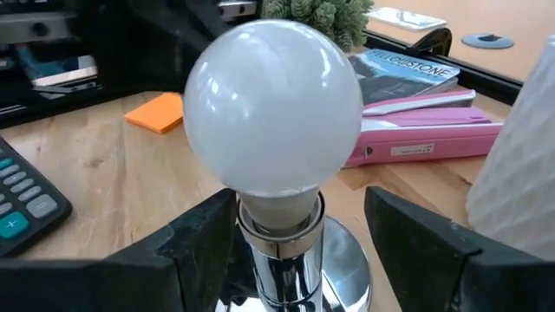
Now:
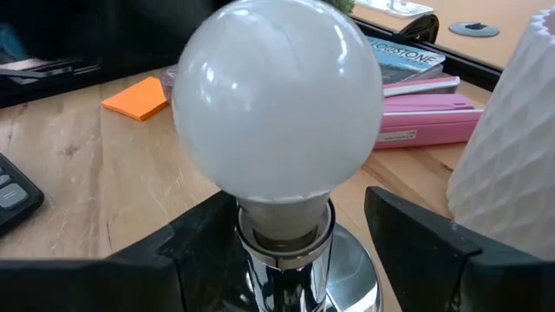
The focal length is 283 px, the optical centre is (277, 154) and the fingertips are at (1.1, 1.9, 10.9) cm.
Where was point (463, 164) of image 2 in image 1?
[483, 178]
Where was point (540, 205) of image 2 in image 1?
out of view
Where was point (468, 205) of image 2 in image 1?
[490, 220]
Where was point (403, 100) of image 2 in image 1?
[419, 113]
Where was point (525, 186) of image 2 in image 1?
[549, 202]
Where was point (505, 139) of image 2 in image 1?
[526, 155]
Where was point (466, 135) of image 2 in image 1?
[485, 149]
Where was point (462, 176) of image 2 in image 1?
[482, 190]
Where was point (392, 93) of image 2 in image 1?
[407, 107]
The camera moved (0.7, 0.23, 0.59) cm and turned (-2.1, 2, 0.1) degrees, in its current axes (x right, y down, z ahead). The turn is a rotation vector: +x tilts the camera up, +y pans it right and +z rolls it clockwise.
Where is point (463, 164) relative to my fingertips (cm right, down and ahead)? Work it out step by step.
Same point in image 1: (483, 178)
Lens distortion: small
Corrected for the turn = (483, 178) rotated by (2.1, -2, -0.1) degrees = (468, 167)
Parallax in x = 468 - 463 = 5 px, too small to triangulate
Estimated depth ≈ 18.0 cm
Right of the camera ≈ 12.0 cm
Down from the camera ≈ 0.7 cm
From the fingertips = (right, down, depth) - fingertips = (12.0, 0.7, 18.0) - (1.1, 1.9, 10.9) = (10.9, -1.2, 7.1) cm
Is that point where the fingertips would close? no
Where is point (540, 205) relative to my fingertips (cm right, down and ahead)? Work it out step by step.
Same point in image 1: out of view, so can't triangulate
Estimated depth ≈ 12.7 cm
Right of the camera = (x - centre x) × depth / focal length = (540 - 277) × 12.7 / 283 = 11.8 cm
Down from the camera = (y - centre y) × depth / focal length = (205 - 154) × 12.7 / 283 = 2.3 cm
From the fingertips = (right, down, depth) - fingertips = (11.8, 2.3, 12.7) - (1.1, 1.9, 10.9) = (10.7, 0.4, 1.8) cm
Is that point where the fingertips would close? no
